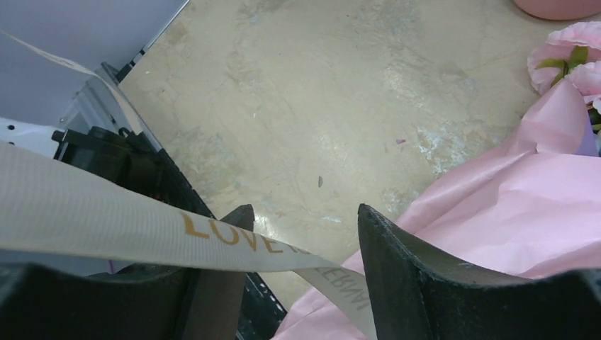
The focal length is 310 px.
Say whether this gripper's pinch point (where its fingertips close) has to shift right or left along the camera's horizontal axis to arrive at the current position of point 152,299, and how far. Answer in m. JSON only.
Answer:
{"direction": "left", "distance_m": 0.025}

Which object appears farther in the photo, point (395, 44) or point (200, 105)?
point (200, 105)

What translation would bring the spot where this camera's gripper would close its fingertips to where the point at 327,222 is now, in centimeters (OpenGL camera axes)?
(2.7, -3.3, -23.1)

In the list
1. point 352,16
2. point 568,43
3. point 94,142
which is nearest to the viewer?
point 568,43

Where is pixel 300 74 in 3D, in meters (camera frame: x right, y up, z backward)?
(-0.008, 0.144, -0.442)

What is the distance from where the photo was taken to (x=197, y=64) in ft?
1.704

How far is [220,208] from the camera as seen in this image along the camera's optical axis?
0.437m

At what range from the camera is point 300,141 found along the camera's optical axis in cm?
41.7

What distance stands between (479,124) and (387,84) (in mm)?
119

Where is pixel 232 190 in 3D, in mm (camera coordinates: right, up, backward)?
(-104, -22, -437)

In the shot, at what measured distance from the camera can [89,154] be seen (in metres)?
0.356

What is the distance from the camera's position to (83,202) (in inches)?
2.44

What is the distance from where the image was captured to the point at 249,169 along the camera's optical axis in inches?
17.13

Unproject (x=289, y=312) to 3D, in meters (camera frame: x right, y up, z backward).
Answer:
(-0.019, -0.158, -0.350)

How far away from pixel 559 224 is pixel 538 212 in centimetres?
1.3

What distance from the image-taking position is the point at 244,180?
1.422ft

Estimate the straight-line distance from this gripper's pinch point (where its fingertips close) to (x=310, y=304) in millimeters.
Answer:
225

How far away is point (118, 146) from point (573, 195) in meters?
0.451

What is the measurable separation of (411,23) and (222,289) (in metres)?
0.420

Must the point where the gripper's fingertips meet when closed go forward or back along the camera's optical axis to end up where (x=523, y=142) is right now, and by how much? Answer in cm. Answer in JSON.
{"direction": "forward", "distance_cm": 11.9}

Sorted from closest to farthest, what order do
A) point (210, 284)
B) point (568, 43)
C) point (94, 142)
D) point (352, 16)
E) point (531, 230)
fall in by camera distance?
point (210, 284) → point (531, 230) → point (568, 43) → point (94, 142) → point (352, 16)

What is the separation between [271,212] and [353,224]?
111 mm

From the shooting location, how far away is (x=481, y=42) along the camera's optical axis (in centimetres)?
36.4

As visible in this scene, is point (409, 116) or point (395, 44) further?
point (395, 44)

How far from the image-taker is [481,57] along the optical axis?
1.183ft

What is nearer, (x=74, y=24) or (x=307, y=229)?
(x=307, y=229)

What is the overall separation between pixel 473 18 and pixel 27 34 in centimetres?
66.6
